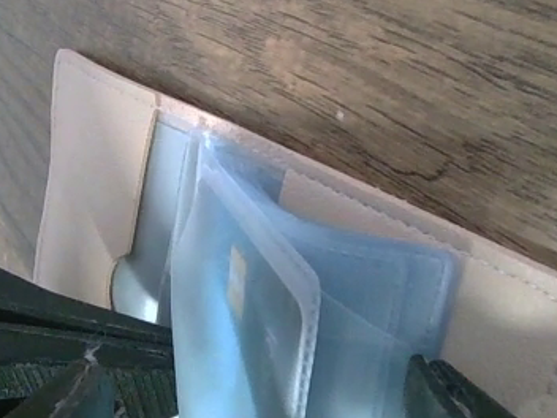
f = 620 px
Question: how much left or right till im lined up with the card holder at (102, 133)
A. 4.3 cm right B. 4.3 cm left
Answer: B

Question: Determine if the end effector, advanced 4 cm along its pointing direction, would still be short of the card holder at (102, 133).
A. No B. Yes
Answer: B

